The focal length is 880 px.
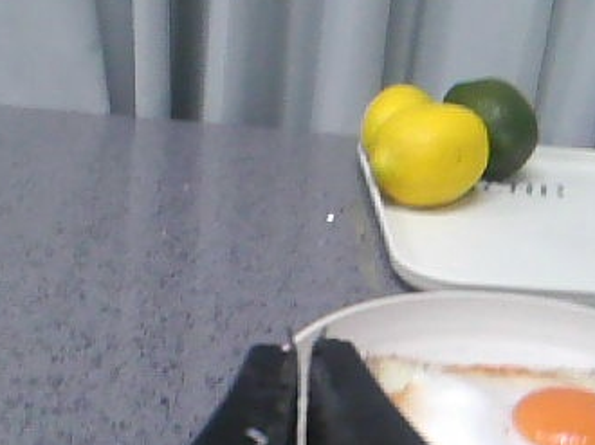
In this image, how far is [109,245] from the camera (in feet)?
1.547

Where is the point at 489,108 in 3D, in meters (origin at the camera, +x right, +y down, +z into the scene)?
(0.131, -0.078, 0.603)

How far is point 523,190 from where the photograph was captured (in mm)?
622

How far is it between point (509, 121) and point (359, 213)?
0.133m

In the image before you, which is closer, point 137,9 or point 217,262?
point 217,262

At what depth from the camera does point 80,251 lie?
463 mm

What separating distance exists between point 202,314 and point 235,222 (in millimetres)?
122

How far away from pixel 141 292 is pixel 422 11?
16.43 inches

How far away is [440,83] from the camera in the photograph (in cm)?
73.8

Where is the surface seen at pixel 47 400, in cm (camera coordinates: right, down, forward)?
(-9.2, 6.6, 33.0)

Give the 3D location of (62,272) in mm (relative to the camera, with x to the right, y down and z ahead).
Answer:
(-115, 25, 436)

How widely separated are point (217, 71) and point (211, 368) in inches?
16.34

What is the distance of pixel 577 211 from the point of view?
0.585m

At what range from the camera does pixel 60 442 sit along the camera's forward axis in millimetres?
307

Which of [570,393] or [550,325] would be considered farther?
[550,325]

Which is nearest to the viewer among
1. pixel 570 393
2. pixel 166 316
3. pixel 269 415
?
pixel 269 415

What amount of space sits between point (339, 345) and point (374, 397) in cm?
1.9

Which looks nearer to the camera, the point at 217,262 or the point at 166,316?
the point at 166,316

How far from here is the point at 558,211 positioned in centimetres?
58.2

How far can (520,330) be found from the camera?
0.377 m

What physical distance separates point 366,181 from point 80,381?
28.2 centimetres

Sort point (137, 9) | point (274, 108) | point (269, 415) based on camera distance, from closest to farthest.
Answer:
point (269, 415) → point (137, 9) → point (274, 108)

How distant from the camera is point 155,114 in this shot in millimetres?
737
